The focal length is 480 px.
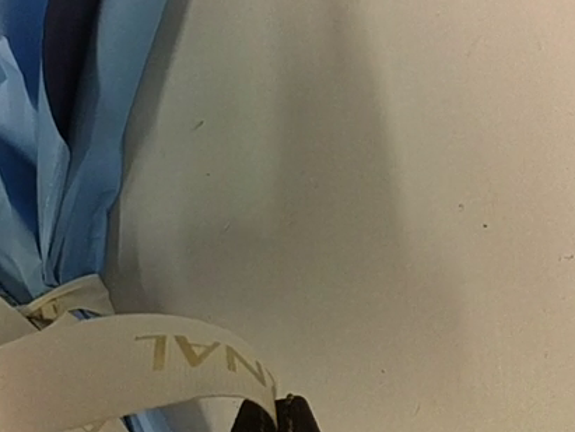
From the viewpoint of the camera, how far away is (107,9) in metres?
0.164

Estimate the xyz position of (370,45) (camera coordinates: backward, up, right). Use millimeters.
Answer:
(-211, 78, 39)

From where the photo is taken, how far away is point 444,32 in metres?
0.207

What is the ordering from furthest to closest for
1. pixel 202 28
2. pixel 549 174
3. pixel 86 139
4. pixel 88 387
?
pixel 202 28, pixel 549 174, pixel 86 139, pixel 88 387

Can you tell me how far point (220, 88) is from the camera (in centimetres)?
21.9

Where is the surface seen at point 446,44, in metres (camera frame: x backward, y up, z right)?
(-0.205, 0.079, 0.075)

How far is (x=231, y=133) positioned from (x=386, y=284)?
0.312 feet

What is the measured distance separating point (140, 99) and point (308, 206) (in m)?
0.099

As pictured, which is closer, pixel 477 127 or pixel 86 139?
pixel 86 139

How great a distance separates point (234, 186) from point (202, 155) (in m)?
0.022

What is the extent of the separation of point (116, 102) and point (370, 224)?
4.44 inches

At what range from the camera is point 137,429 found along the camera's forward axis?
161 mm

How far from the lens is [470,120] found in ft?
0.650

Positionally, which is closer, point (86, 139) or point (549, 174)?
point (86, 139)

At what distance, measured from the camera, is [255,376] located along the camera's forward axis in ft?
0.305

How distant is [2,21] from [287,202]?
0.448ft

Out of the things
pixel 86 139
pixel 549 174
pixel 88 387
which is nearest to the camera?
pixel 88 387

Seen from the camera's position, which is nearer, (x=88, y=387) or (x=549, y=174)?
(x=88, y=387)

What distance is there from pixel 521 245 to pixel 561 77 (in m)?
0.082

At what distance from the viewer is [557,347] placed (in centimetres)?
17.7

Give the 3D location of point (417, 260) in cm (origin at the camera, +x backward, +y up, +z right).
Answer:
(-19.3, -1.9, 5.3)

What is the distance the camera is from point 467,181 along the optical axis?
194mm

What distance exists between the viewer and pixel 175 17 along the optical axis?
231 millimetres
